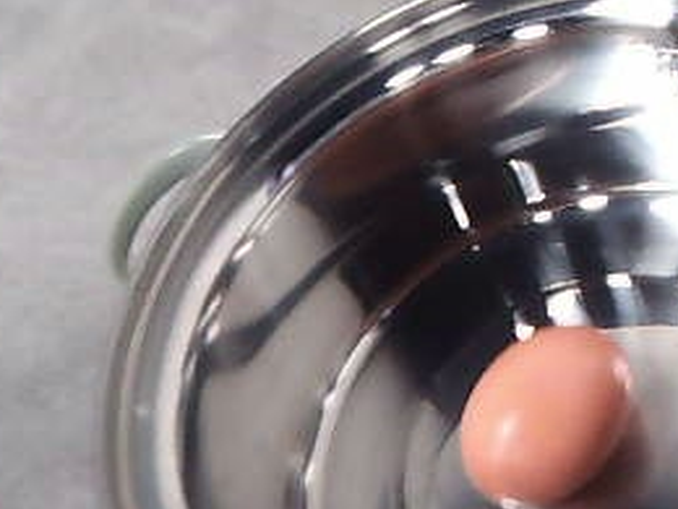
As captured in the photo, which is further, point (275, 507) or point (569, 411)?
point (275, 507)

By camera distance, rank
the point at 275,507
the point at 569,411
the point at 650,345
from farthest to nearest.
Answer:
the point at 650,345 → the point at 275,507 → the point at 569,411

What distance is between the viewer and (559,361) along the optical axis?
1.066 feet

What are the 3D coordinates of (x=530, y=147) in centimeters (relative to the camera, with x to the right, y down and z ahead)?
(5.8, -3.2, 36.0)

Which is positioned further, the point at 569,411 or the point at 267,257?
the point at 267,257

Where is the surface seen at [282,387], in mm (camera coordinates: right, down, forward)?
(-17, 41, 359)

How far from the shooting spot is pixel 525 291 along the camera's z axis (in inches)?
15.00

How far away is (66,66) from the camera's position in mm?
668

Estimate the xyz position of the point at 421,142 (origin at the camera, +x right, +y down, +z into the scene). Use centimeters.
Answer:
(2.5, -3.4, 36.0)

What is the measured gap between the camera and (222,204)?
350mm

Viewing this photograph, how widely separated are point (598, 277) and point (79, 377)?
0.253m

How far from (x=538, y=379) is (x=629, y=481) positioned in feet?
0.190

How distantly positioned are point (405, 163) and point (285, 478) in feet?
0.339

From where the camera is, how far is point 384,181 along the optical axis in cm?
36.4

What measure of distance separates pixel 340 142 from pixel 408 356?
0.074m

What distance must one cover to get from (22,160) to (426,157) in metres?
0.332

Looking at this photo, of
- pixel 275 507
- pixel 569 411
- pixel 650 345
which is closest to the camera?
pixel 569 411

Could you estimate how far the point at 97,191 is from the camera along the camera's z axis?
59.5 cm

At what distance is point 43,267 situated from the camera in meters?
0.579

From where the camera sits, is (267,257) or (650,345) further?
(650,345)

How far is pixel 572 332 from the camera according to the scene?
334 millimetres

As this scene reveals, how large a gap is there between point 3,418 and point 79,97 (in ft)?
0.639

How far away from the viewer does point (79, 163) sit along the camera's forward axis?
0.615m
